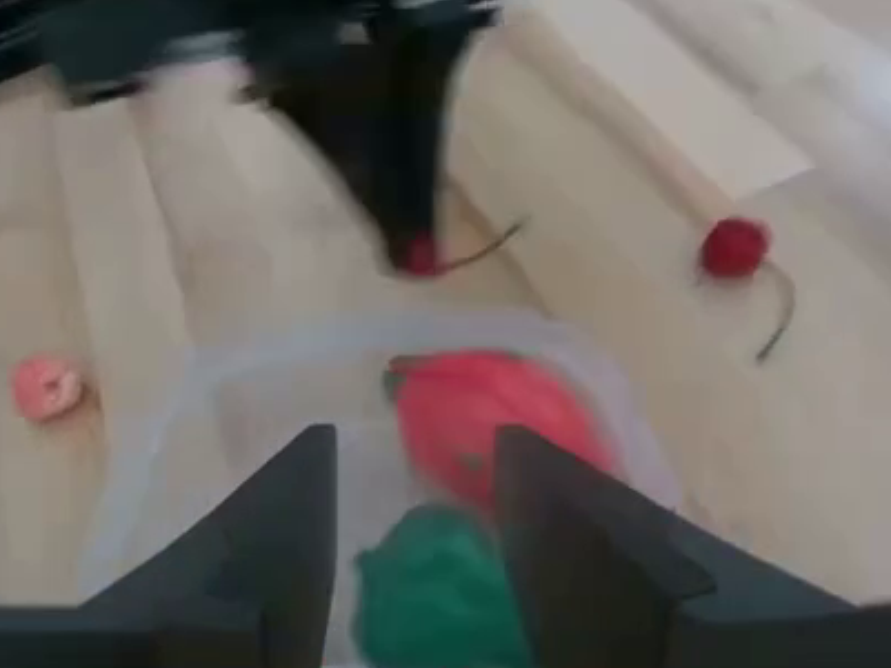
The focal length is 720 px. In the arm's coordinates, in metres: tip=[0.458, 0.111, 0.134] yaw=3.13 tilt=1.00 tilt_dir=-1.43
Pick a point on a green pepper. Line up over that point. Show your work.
Green pepper: at (438, 638)
Where the gripper would land: (486, 606)
Gap right in the image ≈ -0.013 m
Gap up in the image ≈ -0.007 m
Image right, in the arm's axes = (cos(yaw), sin(yaw)) = (cos(3.13), sin(3.13)) = (-1.000, 0.012)
Image up, in the arm's axes = (-sin(yaw), cos(yaw)) = (-0.012, -1.000)
Move = gap right × image right + gap up × image up = -0.013 × (-1.000, 0.012) + (-0.007) × (-0.012, -1.000) = (0.013, 0.007) m
New position = tip + move = (0.458, 0.111) + (0.013, 0.007) = (0.471, 0.118) m
Distance to move = √(0.013² + 0.007²) = 0.015 m
Lined up before the move (within 0.02 m)? 0.015 < 0.02, so yes
